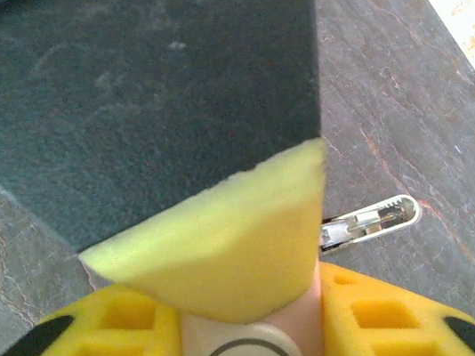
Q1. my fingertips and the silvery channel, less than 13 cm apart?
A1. no

